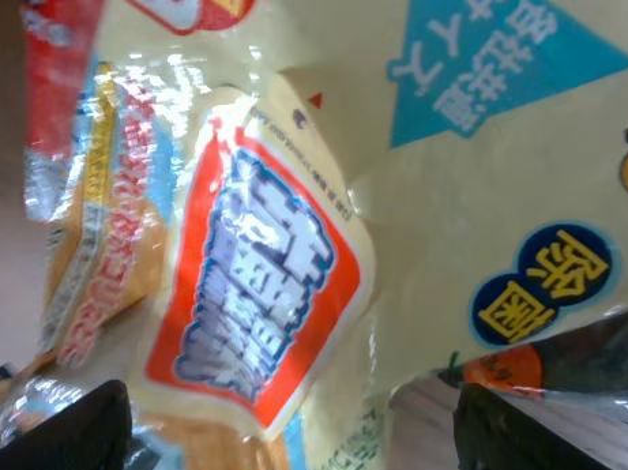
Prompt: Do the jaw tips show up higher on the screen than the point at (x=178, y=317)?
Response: no

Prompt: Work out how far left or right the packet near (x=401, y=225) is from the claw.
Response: right by 1.6 cm

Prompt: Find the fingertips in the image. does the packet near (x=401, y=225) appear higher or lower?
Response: higher

